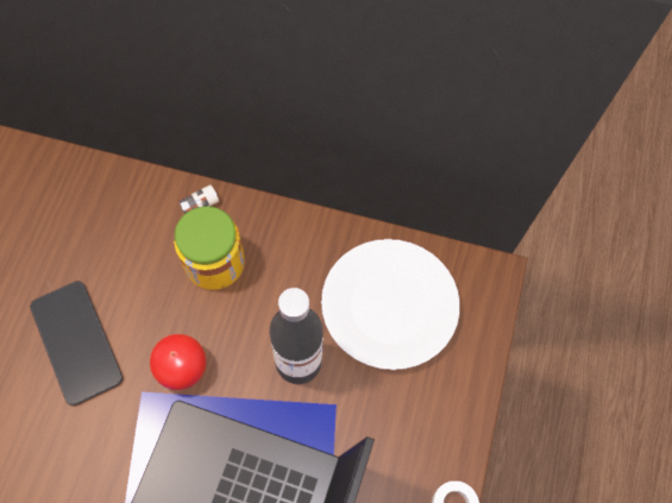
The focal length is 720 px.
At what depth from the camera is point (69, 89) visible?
3.604 ft

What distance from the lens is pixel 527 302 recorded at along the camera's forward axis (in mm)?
1803

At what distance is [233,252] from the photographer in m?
0.898

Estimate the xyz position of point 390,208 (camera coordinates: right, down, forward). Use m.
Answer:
(0.088, -0.068, 1.171)

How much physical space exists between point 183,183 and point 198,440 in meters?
0.368

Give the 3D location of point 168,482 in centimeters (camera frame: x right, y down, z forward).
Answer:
(-20.2, 27.8, 84.7)

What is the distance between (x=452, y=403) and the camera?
0.909m

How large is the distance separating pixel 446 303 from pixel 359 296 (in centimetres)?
11.4

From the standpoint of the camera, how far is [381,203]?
3.822 feet

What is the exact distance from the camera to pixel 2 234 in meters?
0.985

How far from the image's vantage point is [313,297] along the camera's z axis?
0.961 m

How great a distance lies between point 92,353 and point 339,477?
367mm

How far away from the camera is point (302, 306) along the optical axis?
2.335 ft
